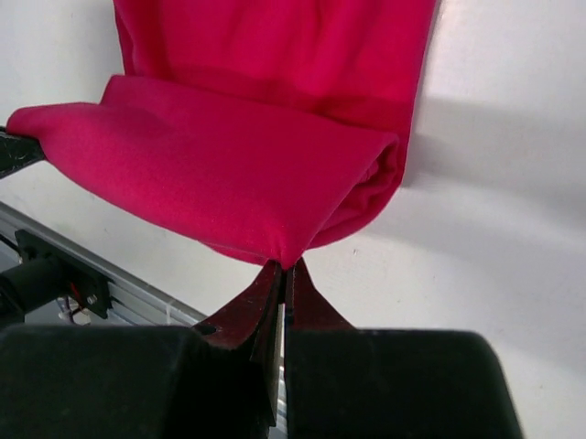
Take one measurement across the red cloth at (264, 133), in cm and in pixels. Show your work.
Actual size ~ 24.3 cm
Endpoints: (21, 133), (408, 133)
Size in the image = 408 - 21 = 387 px
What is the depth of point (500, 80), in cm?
17.2
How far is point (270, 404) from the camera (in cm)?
6.7
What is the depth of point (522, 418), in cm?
23.2
